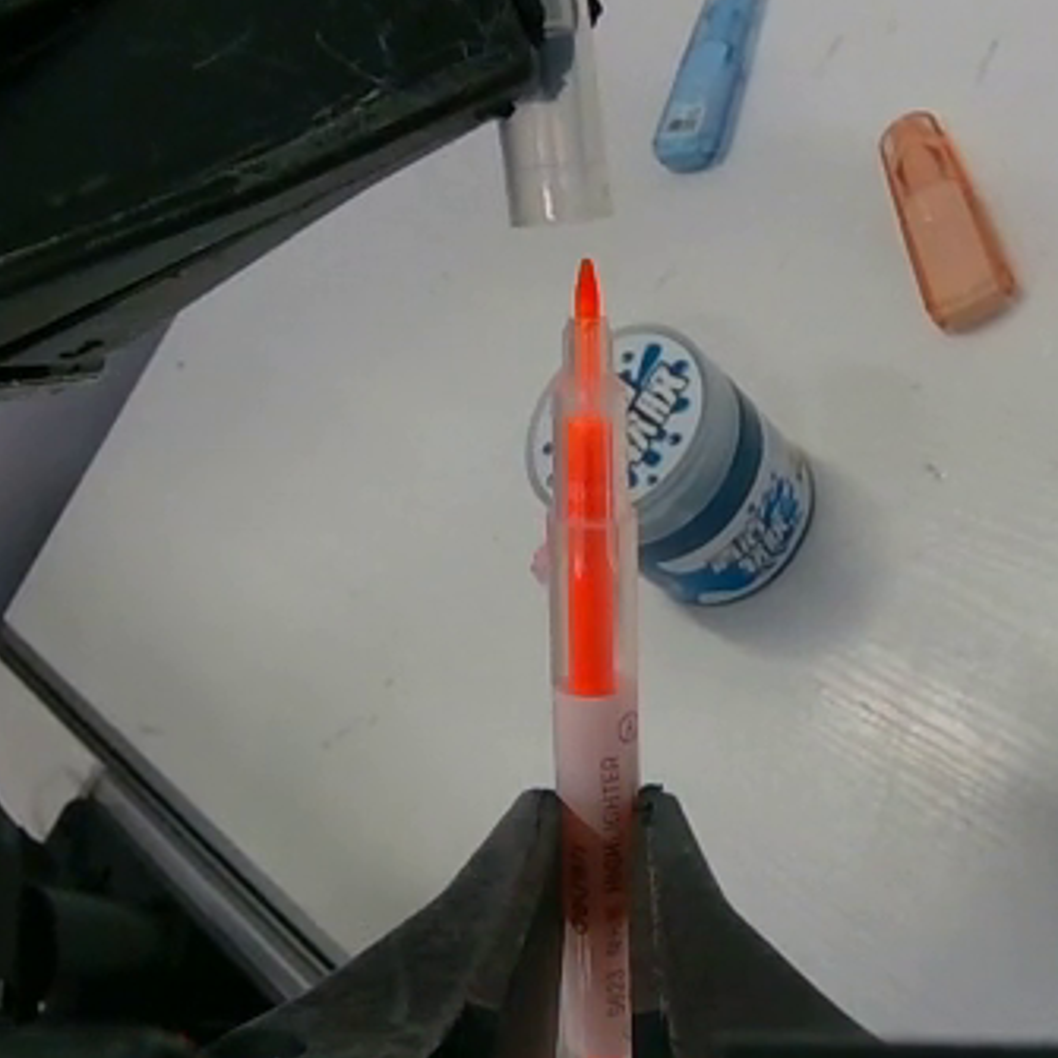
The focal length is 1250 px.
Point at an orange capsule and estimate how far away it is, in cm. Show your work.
Position in the image: (967, 279)
Edge pixels: (904, 235), (980, 205)
Apparent size = sqrt((980 - 904)**2 + (235 - 205)**2) = 82 px
Actual size ~ 2.5 cm
Depth = focal length * actual size / apparent size = 1250 * 2.5 / 82 = 38.1 cm
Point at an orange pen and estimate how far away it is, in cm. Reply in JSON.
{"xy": [595, 535], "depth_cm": 14.0}
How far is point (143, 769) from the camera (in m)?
0.53
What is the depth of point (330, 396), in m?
0.54
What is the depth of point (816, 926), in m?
0.35
